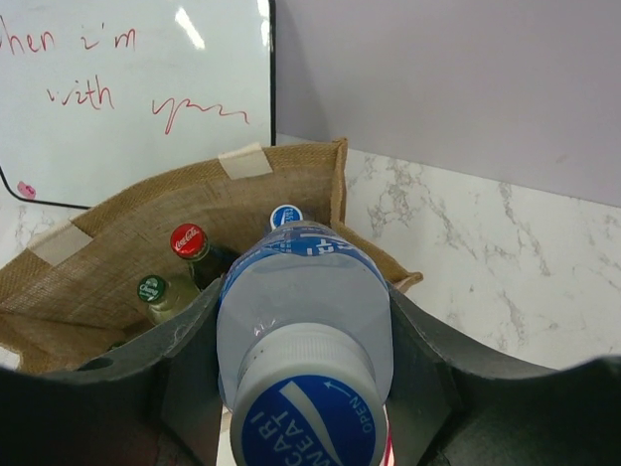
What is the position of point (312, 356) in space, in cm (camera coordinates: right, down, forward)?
(0.0, 2.6, 8.3)

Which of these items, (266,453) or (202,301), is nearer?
(266,453)

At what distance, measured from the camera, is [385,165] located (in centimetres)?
60.5

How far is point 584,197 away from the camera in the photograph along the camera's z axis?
56.5 centimetres

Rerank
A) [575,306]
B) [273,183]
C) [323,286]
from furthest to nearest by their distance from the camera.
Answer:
[575,306] > [273,183] > [323,286]

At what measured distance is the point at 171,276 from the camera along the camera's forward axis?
0.461 m

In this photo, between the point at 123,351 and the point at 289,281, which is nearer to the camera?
the point at 123,351

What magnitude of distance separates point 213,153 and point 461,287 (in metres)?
0.375

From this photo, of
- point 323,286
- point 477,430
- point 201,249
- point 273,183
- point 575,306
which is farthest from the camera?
point 575,306

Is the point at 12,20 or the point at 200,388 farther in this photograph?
the point at 12,20

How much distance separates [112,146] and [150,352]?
50.7 centimetres

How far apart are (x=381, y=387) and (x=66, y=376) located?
8.3cm

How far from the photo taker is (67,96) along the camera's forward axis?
1.596ft

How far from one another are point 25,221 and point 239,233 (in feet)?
1.302

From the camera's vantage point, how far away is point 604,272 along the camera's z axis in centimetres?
52.9

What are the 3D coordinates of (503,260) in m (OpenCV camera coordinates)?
(0.270, 0.039, 0.541)

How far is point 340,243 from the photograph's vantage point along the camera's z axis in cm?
12.0

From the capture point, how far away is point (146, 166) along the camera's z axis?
51.9 centimetres

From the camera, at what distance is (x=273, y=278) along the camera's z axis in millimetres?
108

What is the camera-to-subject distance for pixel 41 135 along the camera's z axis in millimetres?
523

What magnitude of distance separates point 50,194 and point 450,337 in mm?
646

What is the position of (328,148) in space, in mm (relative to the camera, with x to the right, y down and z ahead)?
(15, -70, 321)

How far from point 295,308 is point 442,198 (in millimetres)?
523
